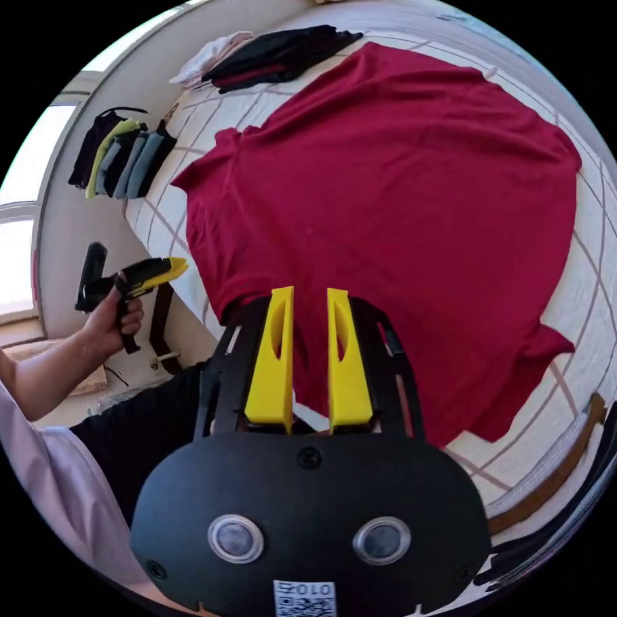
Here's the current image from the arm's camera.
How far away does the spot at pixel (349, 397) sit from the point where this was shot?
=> 6.6 cm
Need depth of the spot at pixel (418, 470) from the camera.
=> 3.7 cm
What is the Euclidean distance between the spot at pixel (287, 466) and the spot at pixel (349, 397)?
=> 3.4 cm
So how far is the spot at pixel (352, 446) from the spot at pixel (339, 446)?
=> 0.4 cm
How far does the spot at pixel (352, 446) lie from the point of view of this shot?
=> 4.5 cm
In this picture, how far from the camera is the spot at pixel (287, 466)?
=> 4.1 cm
